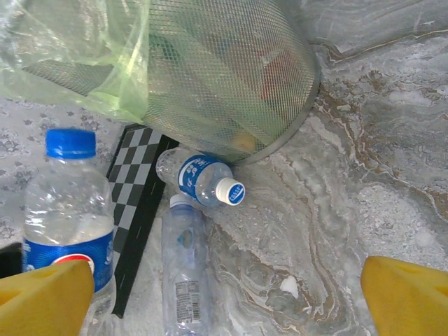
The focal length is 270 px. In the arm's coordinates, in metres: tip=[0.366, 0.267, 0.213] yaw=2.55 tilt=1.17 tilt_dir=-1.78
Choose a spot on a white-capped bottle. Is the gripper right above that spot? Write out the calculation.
White-capped bottle: at (199, 175)
Where the gripper would land: (390, 312)
Offset right in the picture ≈ -0.151 m
Offset up in the picture ≈ 0.161 m
Picture right, in the arm's axes = (cos(yaw), sin(yaw)) = (cos(2.55), sin(2.55)) = (-0.830, 0.558)
Picture up, in the arm's axes = (-sin(yaw), cos(yaw)) = (-0.558, -0.830)
Move = offset right × picture right + offset up × picture up = -0.151 × (-0.830, 0.558) + 0.161 × (-0.558, -0.830) = (0.035, -0.218) m
New position = tip + move = (0.366, 0.267) + (0.035, -0.218) = (0.401, 0.049) m
Length of the move = √(0.035² + (-0.218)²) = 0.221 m
Lined up (within 0.02 m)? 0.221 ≥ 0.02, so no
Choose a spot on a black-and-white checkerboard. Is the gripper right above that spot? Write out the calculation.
Black-and-white checkerboard: at (136, 185)
Where the gripper would land: (390, 312)
Offset right in the picture ≈ -0.339 m
Offset up in the picture ≈ 0.228 m
Picture right, in the arm's axes = (cos(yaw), sin(yaw)) = (cos(2.55), sin(2.55)) = (-0.830, 0.558)
Picture up, in the arm's axes = (-sin(yaw), cos(yaw)) = (-0.558, -0.830)
Move = offset right × picture right + offset up × picture up = -0.339 × (-0.830, 0.558) + 0.228 × (-0.558, -0.830) = (0.154, -0.378) m
New position = tip + move = (0.366, 0.267) + (0.154, -0.378) = (0.520, -0.111) m
Length of the move = √(0.154² + (-0.378)²) = 0.408 m
Lined up (within 0.02 m)? 0.408 ≥ 0.02, so no
